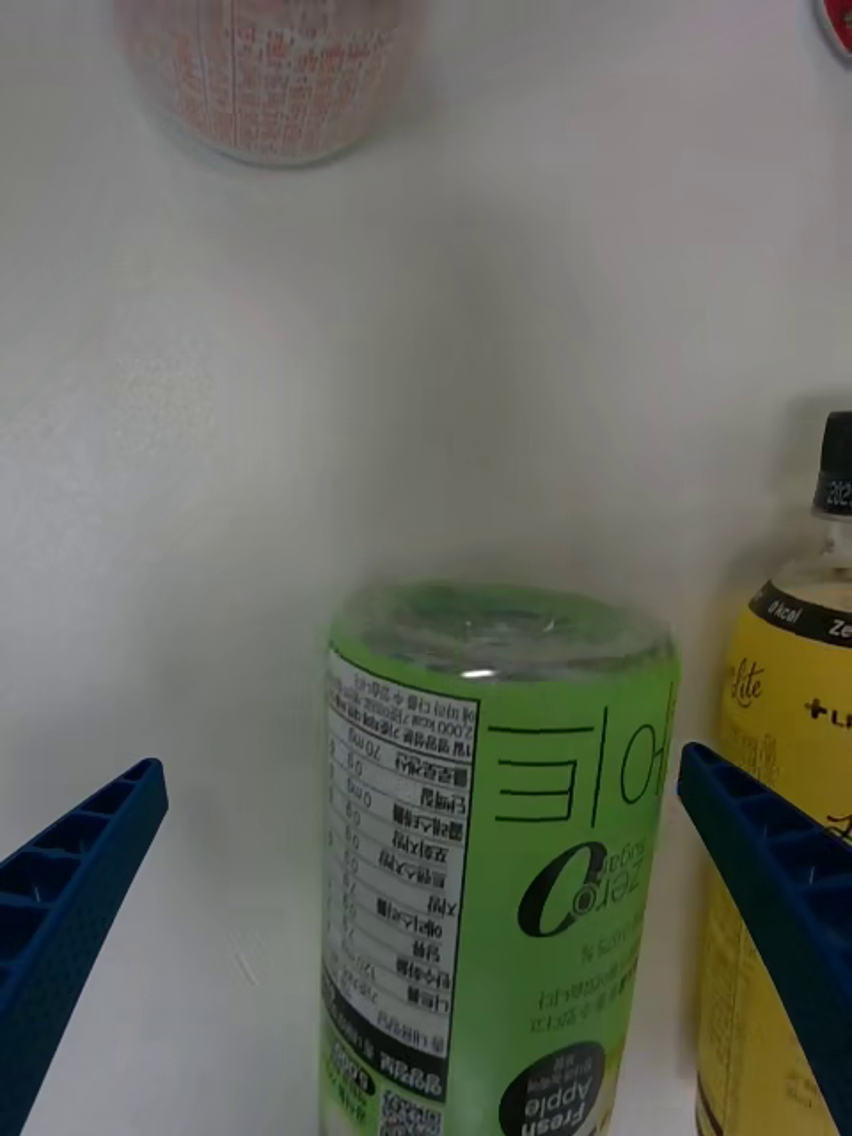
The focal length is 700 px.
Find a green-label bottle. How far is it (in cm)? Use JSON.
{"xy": [489, 852], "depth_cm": 10.4}
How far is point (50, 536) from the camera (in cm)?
13.7
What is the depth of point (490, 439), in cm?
15.4
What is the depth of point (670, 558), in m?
0.172
